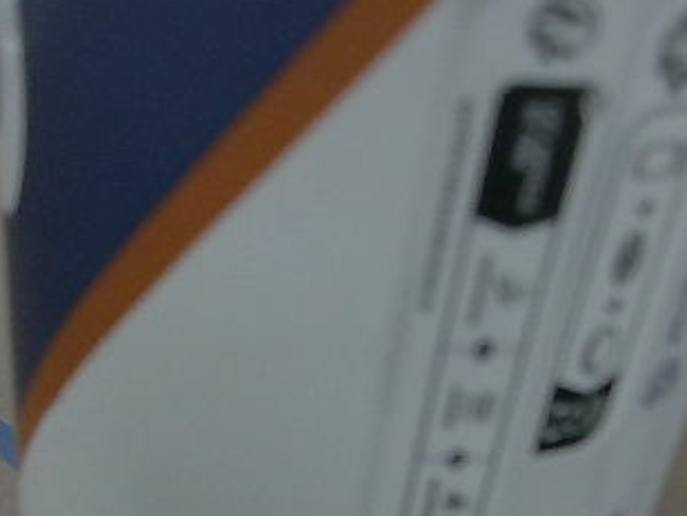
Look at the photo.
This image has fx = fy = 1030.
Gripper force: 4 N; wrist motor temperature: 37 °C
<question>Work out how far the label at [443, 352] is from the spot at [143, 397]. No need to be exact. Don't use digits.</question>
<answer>twenty-four millimetres</answer>
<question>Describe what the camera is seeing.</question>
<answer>The view is a blurry close-up of what looks like a printed package, mostly white with a dark blue area bordered by a curved orange band. On the right are black printed patches, small symbols and thin lines, all too blurred to read.</answer>
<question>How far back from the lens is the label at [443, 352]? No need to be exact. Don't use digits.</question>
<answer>seventy-five millimetres</answer>
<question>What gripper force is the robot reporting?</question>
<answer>The gripper force is 4 N.</answer>
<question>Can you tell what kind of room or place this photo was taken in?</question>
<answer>No, the close-up fills nearly the whole view, so the surroundings can't be made out.</answer>
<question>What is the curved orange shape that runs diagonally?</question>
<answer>It is a stripe of color on what looks like printed packaging.</answer>
